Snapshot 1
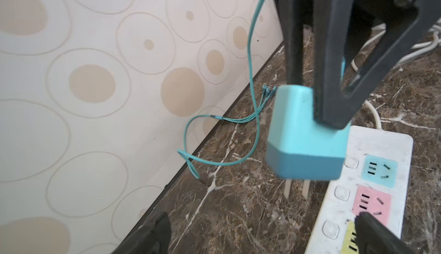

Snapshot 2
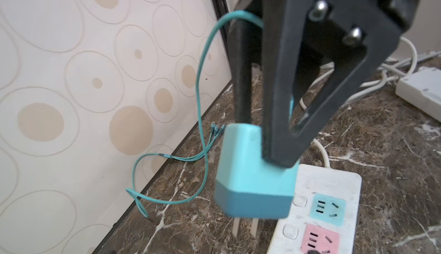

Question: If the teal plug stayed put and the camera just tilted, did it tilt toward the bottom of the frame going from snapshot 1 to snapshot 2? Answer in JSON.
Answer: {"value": "no"}

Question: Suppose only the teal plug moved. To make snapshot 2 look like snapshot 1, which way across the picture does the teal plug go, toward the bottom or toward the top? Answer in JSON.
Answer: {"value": "toward the top"}

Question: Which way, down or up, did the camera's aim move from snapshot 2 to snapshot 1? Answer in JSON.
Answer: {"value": "down"}

